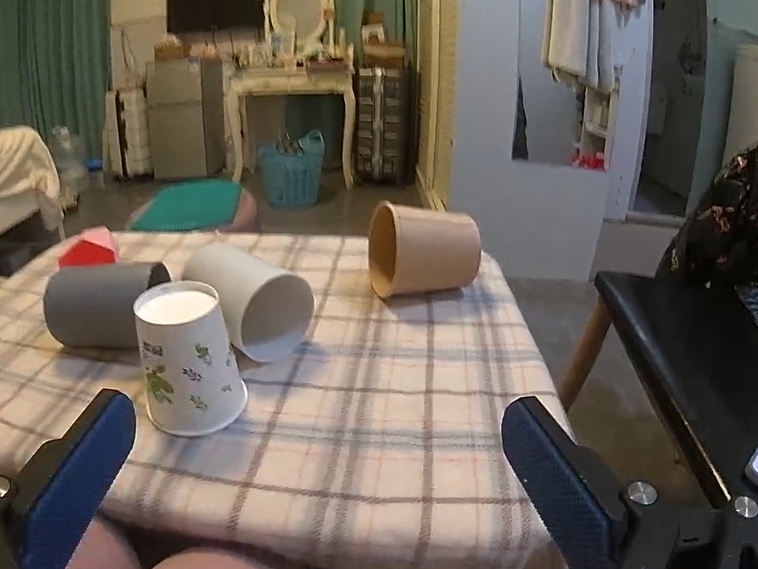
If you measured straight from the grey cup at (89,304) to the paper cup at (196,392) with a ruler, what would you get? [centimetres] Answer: Approx. 12.9 centimetres.
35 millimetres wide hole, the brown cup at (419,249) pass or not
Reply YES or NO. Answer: NO.
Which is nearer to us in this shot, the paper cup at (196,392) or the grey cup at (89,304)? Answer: The paper cup.
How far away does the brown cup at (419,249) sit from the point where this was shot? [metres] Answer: Approx. 0.374 metres.
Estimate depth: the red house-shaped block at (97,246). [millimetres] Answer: Approx. 397 millimetres.
